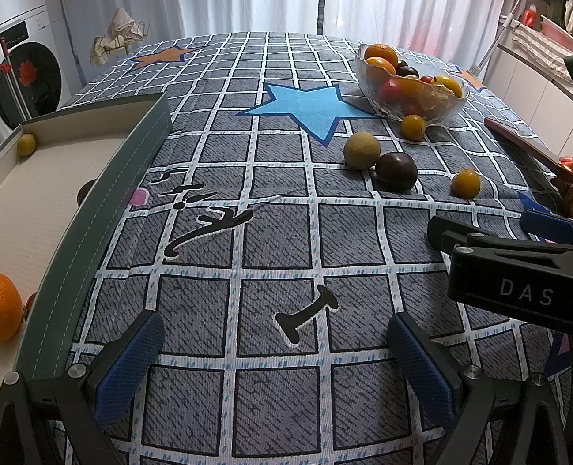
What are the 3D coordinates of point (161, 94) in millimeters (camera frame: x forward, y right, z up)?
(182, -99, 112)

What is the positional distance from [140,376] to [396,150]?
221mm

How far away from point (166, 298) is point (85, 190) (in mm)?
87

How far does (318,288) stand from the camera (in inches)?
4.93

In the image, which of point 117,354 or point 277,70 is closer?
point 117,354

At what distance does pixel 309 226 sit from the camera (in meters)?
0.147

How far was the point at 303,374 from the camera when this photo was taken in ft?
0.329

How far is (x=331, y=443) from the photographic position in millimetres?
82

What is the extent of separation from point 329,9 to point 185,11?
2.573 ft

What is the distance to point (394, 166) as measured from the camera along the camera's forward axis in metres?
0.159

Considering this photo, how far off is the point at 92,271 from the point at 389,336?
0.491 ft

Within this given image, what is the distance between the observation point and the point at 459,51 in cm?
122.1

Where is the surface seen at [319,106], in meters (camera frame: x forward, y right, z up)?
(0.238, 0.032, 0.119)

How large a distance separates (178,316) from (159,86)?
29.3 centimetres

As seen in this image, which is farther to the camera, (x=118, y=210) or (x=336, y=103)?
(x=336, y=103)

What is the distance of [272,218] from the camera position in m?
0.149

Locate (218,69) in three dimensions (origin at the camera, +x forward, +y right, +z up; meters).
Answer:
(0.304, -0.087, 0.214)

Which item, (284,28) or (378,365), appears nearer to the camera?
(378,365)

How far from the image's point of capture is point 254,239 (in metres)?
0.140

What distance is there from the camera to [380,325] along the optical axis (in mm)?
114

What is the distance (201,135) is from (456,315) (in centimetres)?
21.2

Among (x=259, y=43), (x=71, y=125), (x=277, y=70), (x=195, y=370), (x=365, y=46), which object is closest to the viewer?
(x=195, y=370)

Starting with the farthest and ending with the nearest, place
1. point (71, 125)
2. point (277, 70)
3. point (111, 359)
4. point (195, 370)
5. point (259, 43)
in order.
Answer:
point (259, 43) > point (277, 70) > point (71, 125) > point (195, 370) > point (111, 359)
